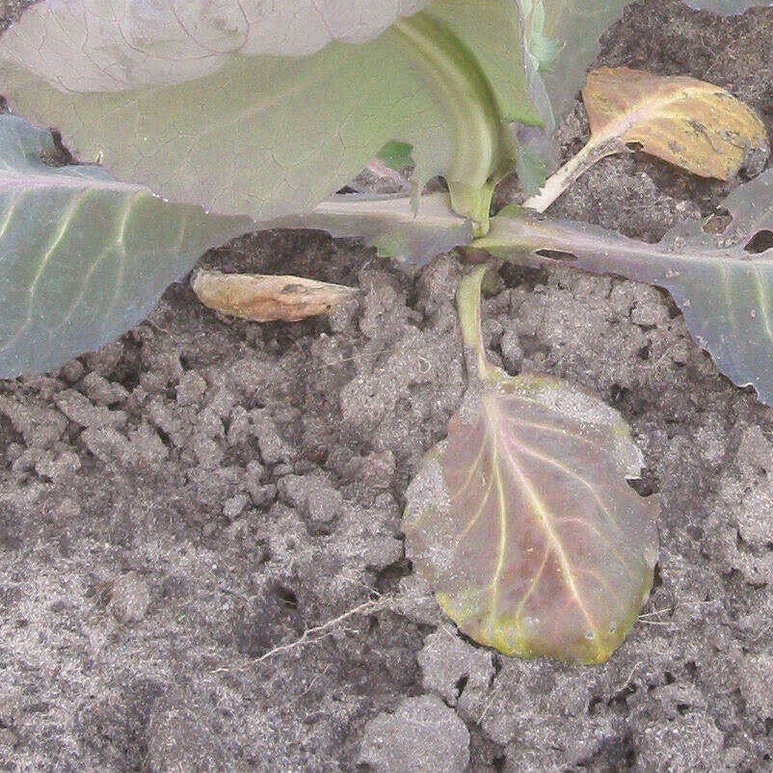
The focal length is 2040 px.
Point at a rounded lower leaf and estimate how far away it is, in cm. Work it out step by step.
Pixel: (536, 521)
Opposite edges: (495, 374), (570, 660)
Apparent size = √((570 − 495)² + (660 − 374)²) = 296 px
Real size ≈ 5.9 cm
Depth = focal length × real size / apparent size = 2040 × 5.9 / 296 = 40.7 cm
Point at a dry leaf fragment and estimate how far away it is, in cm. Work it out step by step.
Pixel: (662, 125)
Opposite edges: (592, 128), (764, 125)
Apparent size = √((764 − 592)² + (128 − 125)²) = 172 px
Real size ≈ 4.0 cm
Depth = focal length × real size / apparent size = 2040 × 4.0 / 172 = 47.4 cm
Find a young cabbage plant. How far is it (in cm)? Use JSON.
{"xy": [459, 93], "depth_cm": 42.2}
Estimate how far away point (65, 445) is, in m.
0.431
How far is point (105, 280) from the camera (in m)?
0.433
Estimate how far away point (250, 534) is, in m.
0.416
